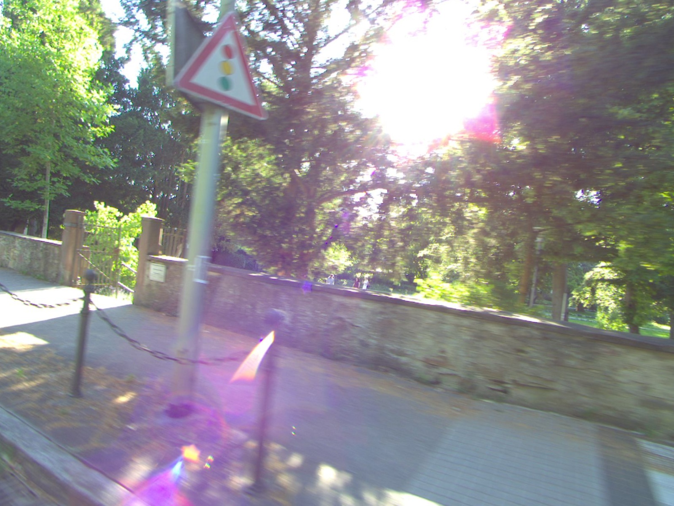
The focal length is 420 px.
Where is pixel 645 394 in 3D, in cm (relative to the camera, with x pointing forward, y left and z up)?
(396, -282, -125)

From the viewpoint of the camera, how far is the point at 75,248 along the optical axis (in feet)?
29.2

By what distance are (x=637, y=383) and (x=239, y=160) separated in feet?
27.6

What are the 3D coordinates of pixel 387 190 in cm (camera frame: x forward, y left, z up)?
(625, -74, 88)

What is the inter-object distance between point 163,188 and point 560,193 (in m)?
22.1

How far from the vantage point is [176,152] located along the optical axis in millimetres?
24416

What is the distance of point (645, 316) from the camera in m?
15.1

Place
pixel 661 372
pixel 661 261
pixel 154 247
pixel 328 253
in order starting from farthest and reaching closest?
pixel 328 253 → pixel 154 247 → pixel 661 261 → pixel 661 372

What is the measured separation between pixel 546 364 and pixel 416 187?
266cm

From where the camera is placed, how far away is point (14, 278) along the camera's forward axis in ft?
29.4

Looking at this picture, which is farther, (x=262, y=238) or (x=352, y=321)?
(x=262, y=238)

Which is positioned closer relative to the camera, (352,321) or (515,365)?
(515,365)

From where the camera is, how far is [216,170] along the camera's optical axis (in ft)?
11.0

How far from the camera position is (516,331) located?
4.46 m

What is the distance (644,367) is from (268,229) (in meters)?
5.72

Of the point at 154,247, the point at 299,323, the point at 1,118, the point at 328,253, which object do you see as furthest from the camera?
the point at 1,118

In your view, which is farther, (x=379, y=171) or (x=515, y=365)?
(x=379, y=171)

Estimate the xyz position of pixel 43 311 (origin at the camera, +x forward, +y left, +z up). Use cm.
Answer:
(626, 463, -88)

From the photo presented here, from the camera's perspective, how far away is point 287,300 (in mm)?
5889

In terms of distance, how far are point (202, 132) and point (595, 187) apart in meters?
5.21

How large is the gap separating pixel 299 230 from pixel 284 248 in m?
0.48

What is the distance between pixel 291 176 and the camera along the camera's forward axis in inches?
327

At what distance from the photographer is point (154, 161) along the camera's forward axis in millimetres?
22296
